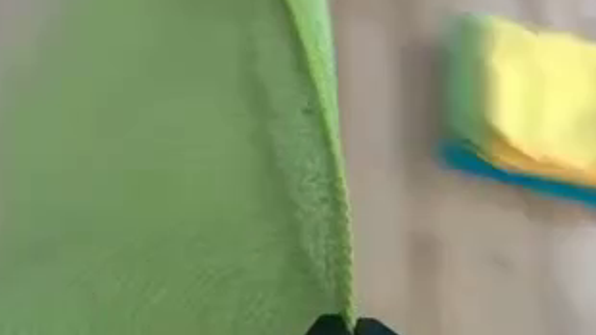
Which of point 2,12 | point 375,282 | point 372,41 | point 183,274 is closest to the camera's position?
point 183,274

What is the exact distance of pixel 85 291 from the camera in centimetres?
37.9

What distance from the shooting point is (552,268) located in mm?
492

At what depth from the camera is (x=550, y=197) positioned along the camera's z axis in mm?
530

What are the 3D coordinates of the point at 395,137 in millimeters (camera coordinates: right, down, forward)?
(81, -24, 528)

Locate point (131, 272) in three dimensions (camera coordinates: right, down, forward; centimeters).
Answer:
(-10.3, 6.5, 38.5)

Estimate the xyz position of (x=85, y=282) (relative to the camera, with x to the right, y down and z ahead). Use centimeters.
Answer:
(-13.1, 7.1, 38.2)

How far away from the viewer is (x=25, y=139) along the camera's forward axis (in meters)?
0.451

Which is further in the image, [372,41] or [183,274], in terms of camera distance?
[372,41]

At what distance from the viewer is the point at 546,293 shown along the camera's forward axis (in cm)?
47.8

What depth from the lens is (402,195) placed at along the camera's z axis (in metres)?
0.498

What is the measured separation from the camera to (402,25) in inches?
23.75

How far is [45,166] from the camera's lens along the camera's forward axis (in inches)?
17.19

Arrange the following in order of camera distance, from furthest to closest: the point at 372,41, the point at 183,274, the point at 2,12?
the point at 372,41 → the point at 2,12 → the point at 183,274

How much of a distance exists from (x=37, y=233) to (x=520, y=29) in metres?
0.437

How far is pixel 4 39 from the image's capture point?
0.498m

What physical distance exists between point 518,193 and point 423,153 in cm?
8.7

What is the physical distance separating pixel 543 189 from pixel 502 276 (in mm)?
97

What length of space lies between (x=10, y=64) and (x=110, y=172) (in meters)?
0.136

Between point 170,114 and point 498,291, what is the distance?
276mm

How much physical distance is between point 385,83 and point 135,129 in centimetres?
22.8

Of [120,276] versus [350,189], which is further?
[350,189]

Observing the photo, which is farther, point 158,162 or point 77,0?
point 77,0
